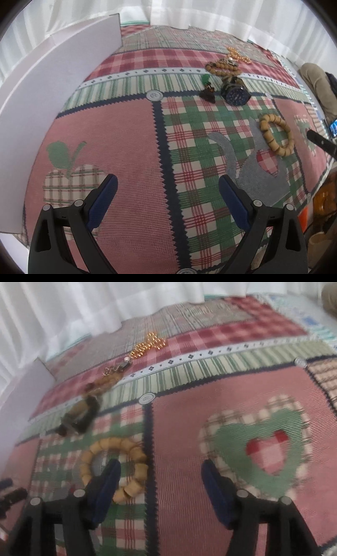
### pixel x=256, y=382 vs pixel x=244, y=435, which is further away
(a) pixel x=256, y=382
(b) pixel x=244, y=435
a

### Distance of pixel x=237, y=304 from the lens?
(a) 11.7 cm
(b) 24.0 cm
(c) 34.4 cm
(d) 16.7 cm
c

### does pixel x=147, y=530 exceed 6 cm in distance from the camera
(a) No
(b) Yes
b

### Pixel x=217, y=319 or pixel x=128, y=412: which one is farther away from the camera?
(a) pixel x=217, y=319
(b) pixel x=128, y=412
a

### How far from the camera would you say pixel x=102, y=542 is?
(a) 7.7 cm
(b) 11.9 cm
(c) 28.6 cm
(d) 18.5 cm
b

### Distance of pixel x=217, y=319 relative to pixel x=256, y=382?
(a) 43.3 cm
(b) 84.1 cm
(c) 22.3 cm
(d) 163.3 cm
c

